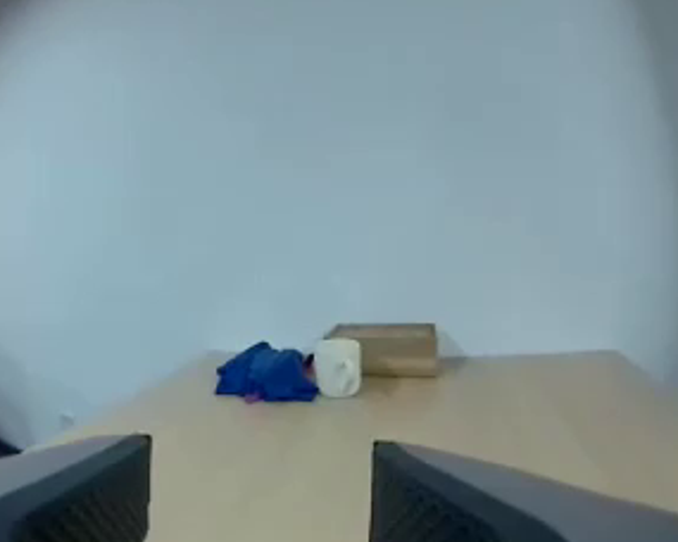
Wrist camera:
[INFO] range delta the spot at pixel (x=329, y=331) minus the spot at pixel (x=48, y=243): -22 cm
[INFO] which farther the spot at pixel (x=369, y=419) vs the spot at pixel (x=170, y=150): the spot at pixel (x=170, y=150)
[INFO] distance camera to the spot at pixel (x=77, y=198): 93 cm
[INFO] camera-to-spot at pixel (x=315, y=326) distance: 81 cm
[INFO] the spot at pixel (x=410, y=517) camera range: 7 cm
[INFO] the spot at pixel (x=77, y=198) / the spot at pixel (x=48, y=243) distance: 26 cm
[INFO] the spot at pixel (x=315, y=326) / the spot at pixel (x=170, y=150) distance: 58 cm
